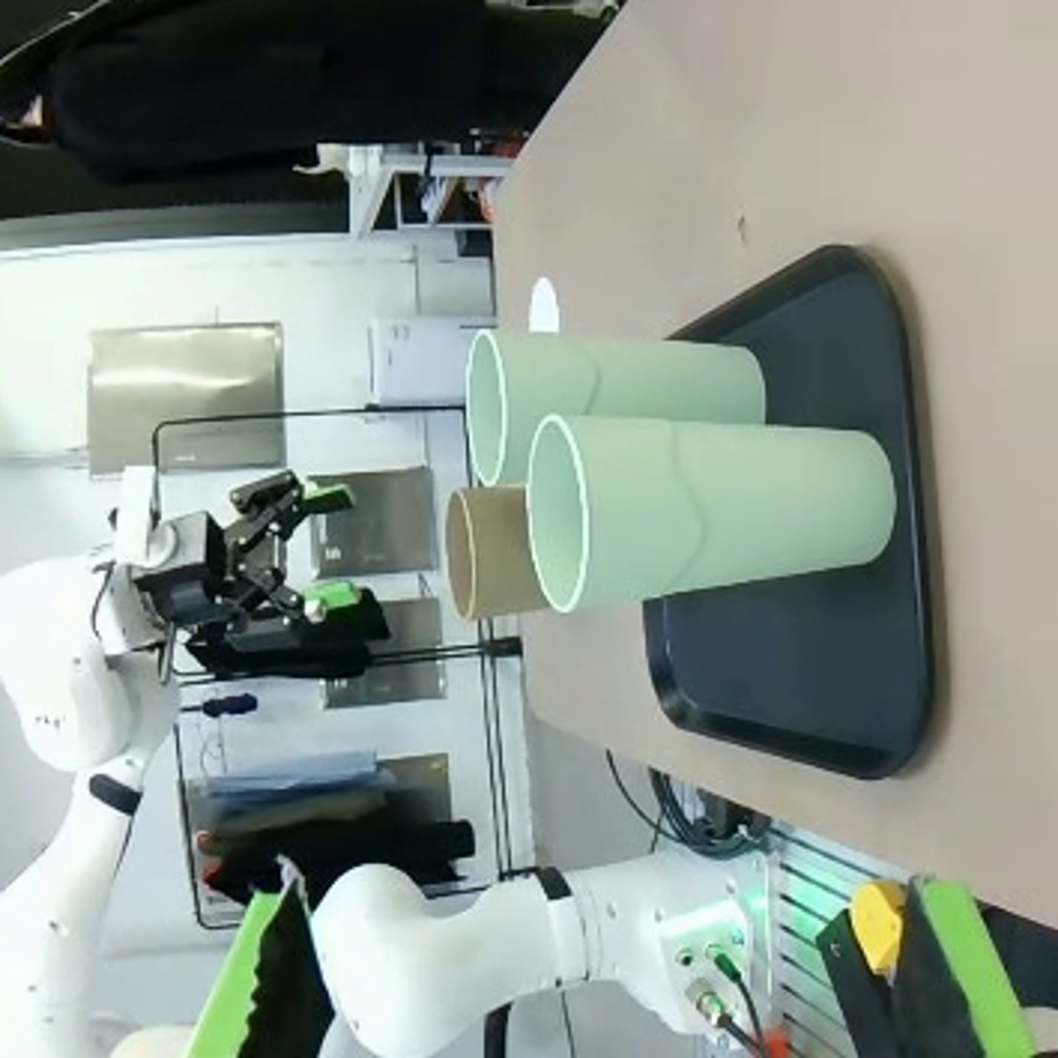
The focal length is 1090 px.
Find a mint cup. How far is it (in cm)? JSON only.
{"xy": [644, 506], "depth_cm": 44.4}
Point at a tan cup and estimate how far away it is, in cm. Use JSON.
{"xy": [491, 557], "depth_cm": 66.5}
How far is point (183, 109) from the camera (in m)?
2.074
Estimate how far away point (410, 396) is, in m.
4.269
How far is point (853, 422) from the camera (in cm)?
52.2
